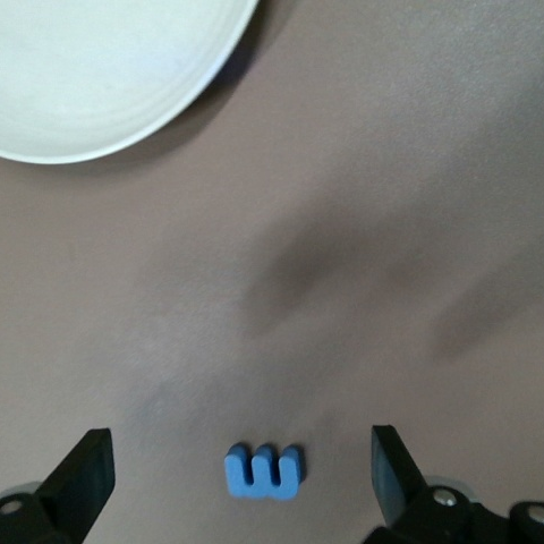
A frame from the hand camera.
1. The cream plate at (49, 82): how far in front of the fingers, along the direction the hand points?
1.9 inches.
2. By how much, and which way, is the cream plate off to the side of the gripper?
Left 3.5 inches.
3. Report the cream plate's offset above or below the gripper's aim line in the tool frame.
Up 5.5 inches.
